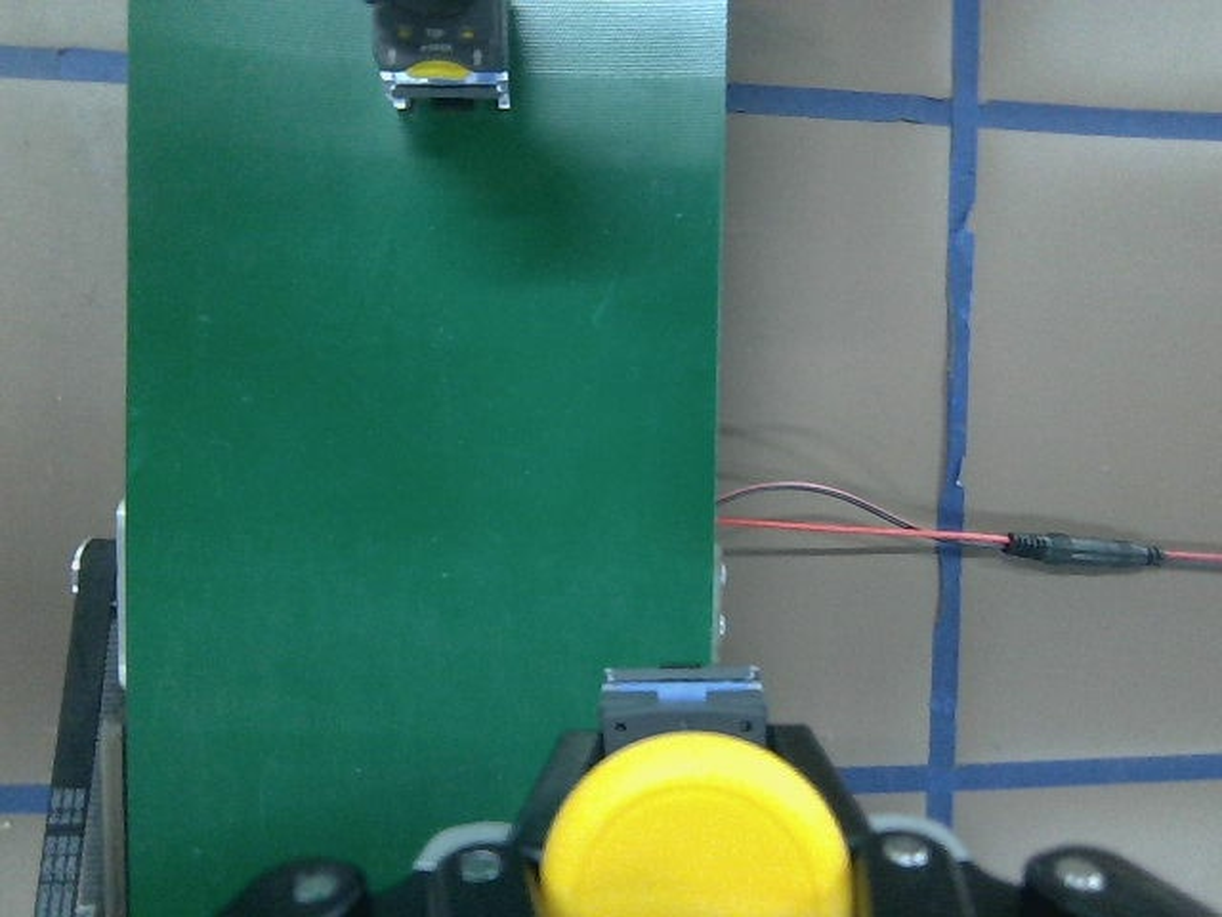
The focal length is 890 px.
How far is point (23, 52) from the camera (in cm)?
28.0
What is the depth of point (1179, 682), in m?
0.33
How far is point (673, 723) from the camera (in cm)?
15.5
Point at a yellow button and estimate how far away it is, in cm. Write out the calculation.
Location: (694, 822)
Opposite edges: (554, 824), (837, 824)
Size in pixels = 837 - 554 = 283 px
True size ≈ 4.0 cm
Depth = focal length · true size / size in pixels = 890 · 4.0 / 283 = 12.6 cm
